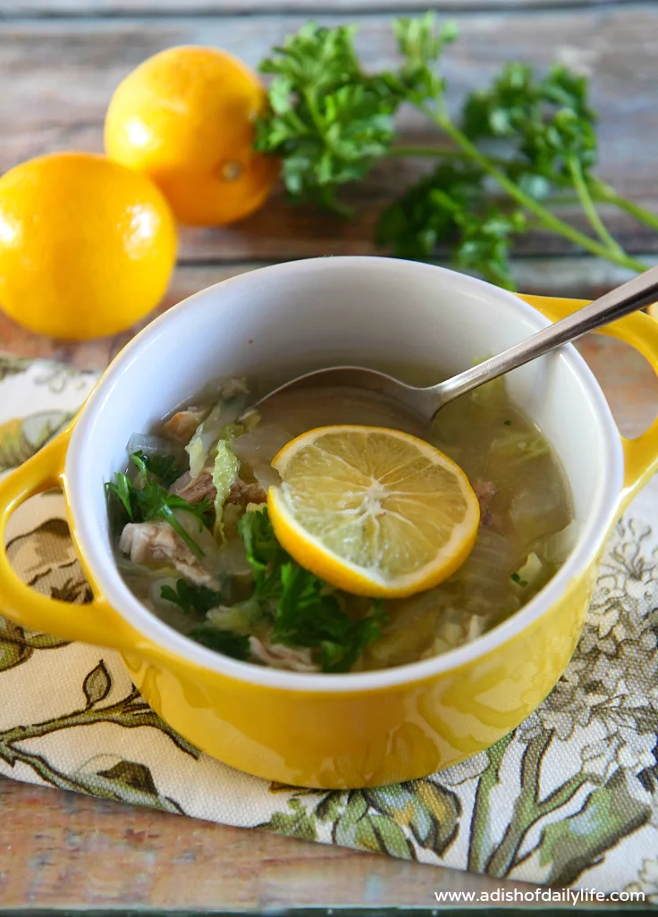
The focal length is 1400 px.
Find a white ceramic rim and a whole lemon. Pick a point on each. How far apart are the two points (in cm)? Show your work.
White ceramic rim: pixel (358, 677), depth ≈ 29.8 cm
Whole lemon: pixel (193, 133), depth ≈ 47.1 cm
Difference across the image ≈ 16.4 cm
Depth difference = 47.1 − 29.8 = 17.3 cm
Straight-line distance = √(difference across the image² + depth difference²) = √(16.4² + 17.3²) = 23.8 cm
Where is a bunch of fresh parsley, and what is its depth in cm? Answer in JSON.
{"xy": [468, 170], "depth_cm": 51.9}
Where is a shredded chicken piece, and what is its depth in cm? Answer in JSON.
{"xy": [162, 550], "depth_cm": 35.2}
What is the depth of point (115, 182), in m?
0.45
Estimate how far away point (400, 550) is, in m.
0.35
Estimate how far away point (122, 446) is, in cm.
36.6
